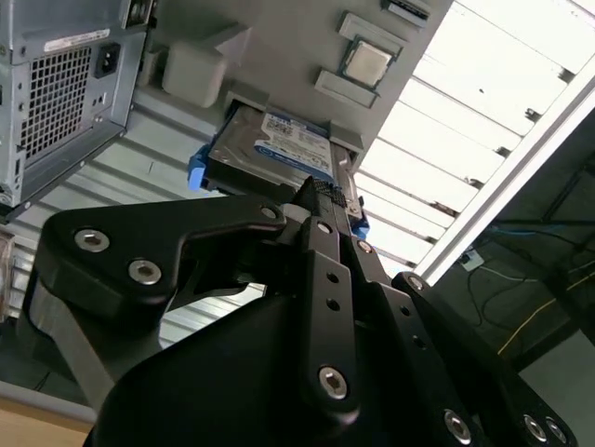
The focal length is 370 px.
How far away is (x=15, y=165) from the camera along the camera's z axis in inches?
8.17

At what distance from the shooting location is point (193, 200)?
10.0 cm

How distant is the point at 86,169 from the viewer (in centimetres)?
39.6

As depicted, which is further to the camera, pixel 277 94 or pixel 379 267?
pixel 277 94

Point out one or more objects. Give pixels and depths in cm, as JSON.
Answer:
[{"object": "disk", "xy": [278, 149], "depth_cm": 26.0}]

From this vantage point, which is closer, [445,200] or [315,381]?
[315,381]

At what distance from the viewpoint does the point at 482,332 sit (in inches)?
64.06

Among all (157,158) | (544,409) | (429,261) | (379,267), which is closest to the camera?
(544,409)

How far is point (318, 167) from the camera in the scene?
26.5 cm

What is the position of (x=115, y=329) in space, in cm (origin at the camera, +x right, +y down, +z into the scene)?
(-3.4, 2.0, 6.9)

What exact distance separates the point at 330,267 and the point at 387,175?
30.6 centimetres

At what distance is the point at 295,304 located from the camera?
8.9cm

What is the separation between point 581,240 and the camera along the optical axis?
1334 millimetres

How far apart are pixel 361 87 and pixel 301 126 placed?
2.45 inches

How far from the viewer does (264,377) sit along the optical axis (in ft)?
0.222

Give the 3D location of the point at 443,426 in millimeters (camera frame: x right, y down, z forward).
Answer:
(26, 35, 63)

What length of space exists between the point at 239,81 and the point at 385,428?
0.319 m
